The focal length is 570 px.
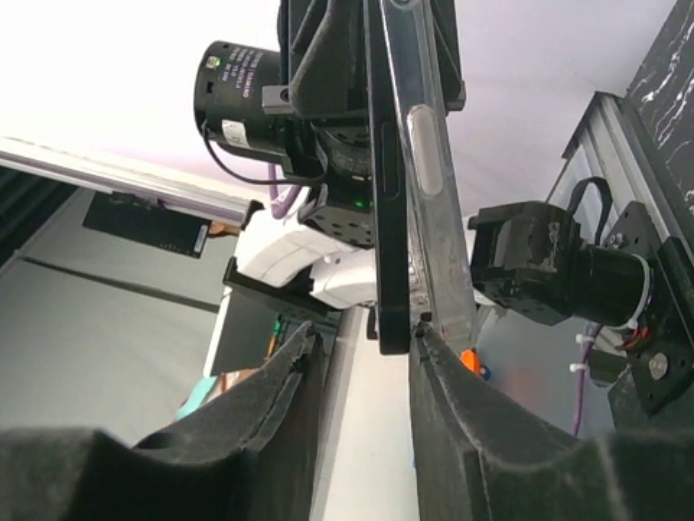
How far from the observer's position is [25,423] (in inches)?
108.77

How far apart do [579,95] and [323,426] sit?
2173mm

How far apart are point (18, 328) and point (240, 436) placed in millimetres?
3501

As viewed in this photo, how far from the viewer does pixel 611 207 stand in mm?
564

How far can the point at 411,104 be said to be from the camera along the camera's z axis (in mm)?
134

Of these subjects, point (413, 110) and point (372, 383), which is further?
point (372, 383)

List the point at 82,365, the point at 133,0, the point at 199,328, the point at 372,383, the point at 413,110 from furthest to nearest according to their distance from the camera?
the point at 199,328 > the point at 82,365 > the point at 372,383 > the point at 133,0 > the point at 413,110

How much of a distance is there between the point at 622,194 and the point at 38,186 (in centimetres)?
364.9

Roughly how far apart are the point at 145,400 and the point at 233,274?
104.97 inches

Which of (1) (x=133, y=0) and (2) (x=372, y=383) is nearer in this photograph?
(1) (x=133, y=0)

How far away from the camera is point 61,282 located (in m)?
3.337

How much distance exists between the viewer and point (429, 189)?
135 millimetres

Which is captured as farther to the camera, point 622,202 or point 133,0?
point 133,0

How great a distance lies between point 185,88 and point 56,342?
108.54 inches

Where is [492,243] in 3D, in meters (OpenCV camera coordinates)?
(0.114, -0.014, 0.439)

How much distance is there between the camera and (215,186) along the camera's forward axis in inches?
32.88

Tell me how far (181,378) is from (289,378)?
3.158 metres

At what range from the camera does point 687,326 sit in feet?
1.287

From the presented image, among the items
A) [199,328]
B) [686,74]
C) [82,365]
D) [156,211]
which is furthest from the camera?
[199,328]

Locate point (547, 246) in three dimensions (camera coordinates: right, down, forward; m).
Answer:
(0.150, -0.011, 0.416)

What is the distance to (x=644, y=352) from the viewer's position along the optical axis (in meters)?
0.432

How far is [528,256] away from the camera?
41.5 cm

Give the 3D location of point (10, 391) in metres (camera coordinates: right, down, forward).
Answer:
(-1.666, 0.651, 2.854)
